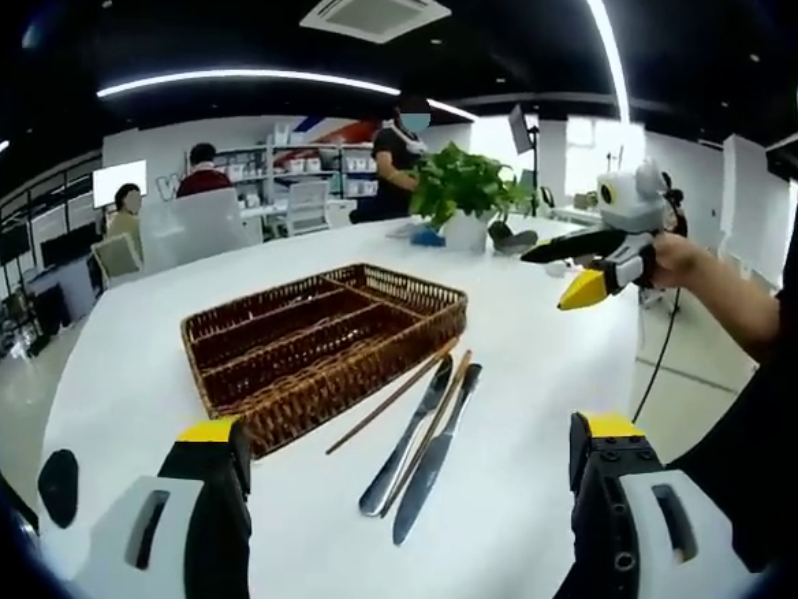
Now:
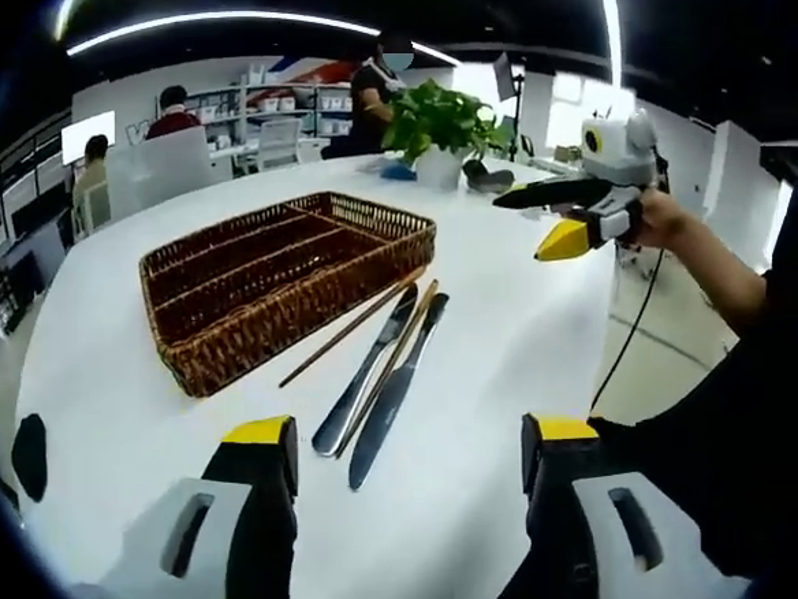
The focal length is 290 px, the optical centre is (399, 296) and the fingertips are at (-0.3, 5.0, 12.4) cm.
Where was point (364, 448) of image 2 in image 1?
[407, 508]
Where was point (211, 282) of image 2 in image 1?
[256, 353]
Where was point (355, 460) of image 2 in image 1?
[399, 519]
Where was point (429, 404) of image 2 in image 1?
[469, 465]
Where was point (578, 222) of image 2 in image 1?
[596, 271]
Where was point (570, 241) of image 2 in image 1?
[590, 289]
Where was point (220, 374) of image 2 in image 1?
[269, 440]
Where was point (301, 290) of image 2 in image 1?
[346, 367]
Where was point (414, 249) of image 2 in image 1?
[448, 321]
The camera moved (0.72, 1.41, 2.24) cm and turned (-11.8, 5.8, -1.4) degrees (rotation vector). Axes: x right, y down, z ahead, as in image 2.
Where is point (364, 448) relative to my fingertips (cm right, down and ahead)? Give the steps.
In image 1: (407, 508)
Lens distortion: too large to triangulate
Depth ≈ 17.1 cm
Right of the camera ≈ -2.3 cm
Down from the camera ≈ 9.9 cm
Offset = (right, down, depth) − fingertips = (-2.3, 9.9, 17.1) − (-0.3, 5.0, 12.4) = (-2.0, 4.9, 4.7) cm
Between the fingers? no
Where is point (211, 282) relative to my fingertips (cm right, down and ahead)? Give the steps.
In image 1: (256, 353)
Lens distortion: too large to triangulate
Depth ≈ 23.6 cm
Right of the camera ≈ -18.1 cm
Down from the camera ≈ -1.4 cm
Offset = (right, down, depth) − fingertips = (-18.1, -1.4, 23.6) − (-0.3, 5.0, 12.4) = (-17.8, -6.4, 11.2) cm
Between the fingers? no
